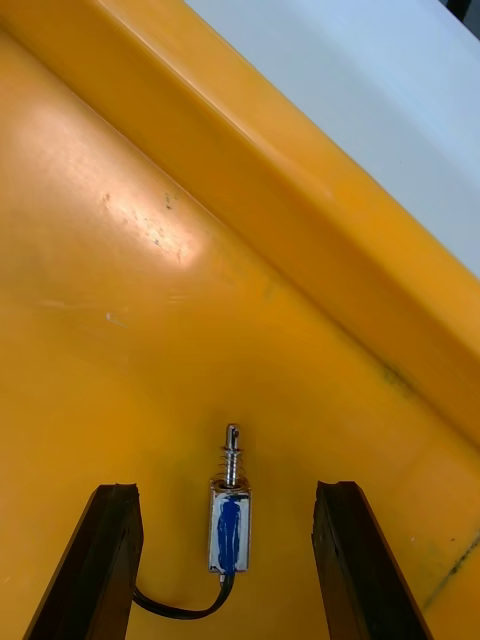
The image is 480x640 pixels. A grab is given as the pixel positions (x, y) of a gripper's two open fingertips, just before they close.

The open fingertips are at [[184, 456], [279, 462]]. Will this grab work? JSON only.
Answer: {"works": false, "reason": "slips"}

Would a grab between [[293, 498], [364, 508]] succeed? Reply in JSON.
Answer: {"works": false, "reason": "misses"}

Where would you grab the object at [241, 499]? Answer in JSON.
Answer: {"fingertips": [[179, 509], [274, 513]]}

